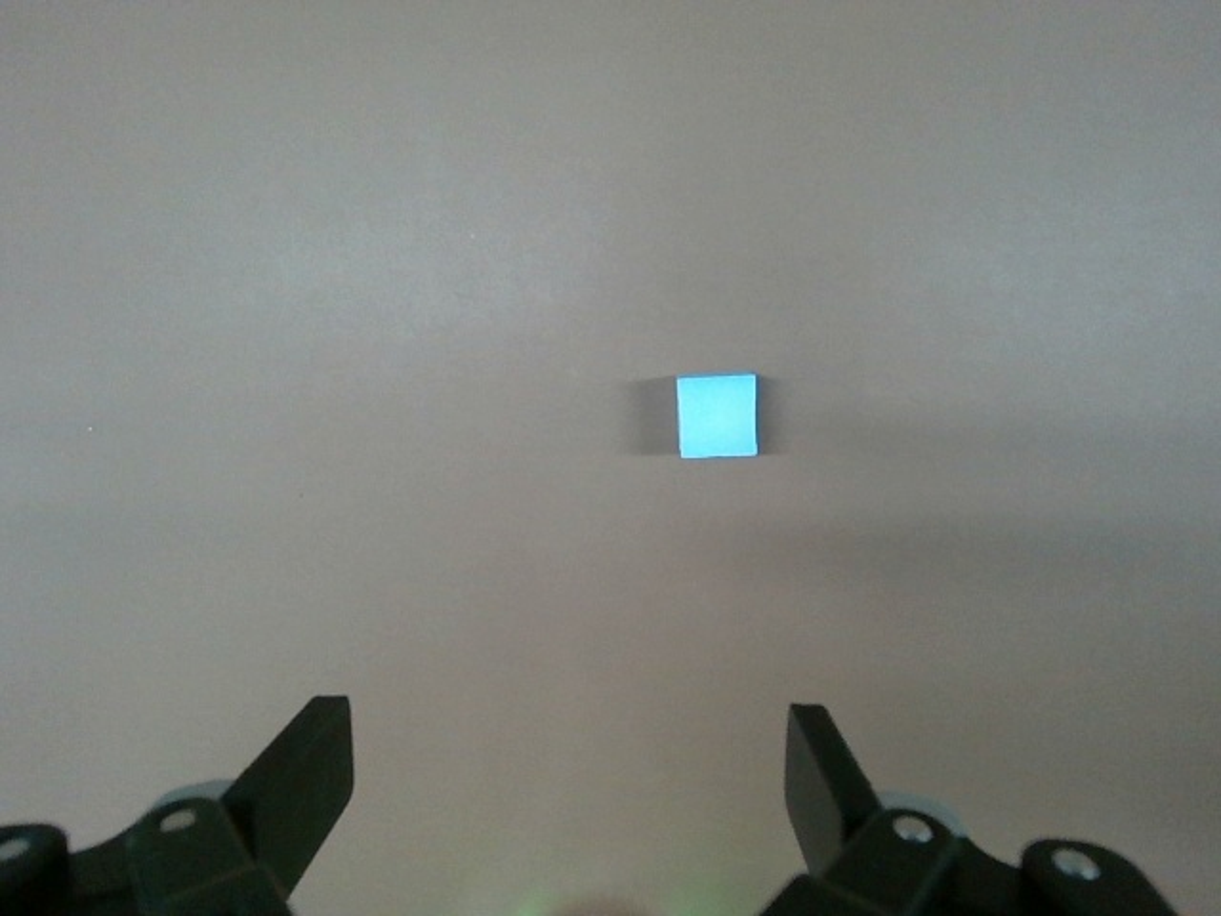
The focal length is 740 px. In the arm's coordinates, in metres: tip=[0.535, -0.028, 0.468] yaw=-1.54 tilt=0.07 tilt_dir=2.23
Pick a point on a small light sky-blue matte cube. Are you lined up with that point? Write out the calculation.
Small light sky-blue matte cube: pixel (714, 401)
Spot straight below the gripper: (636, 466)
Gap right in the image ~ 0.061 m
Gap up in the image ~ 0.057 m
Image right, in the arm's axes = (cos(yaw), sin(yaw)) = (cos(-1.54), sin(-1.54)) = (0.031, -1.000)
Image up, in the arm's axes = (-sin(yaw), cos(yaw)) = (1.000, 0.031)
Move = gap right * image right + gap up * image up = 0.061 * (0.031, -1.000) + 0.057 * (1.000, 0.031) = (0.059, -0.059) m
New position = tip + move = (0.535, -0.028) + (0.059, -0.059) = (0.594, -0.087) m
Length of the move = sqrt(0.059**2 + (-0.059)**2) = 0.083 m
Lined up (within 0.02 m)? 0.083 >= 0.02, so no
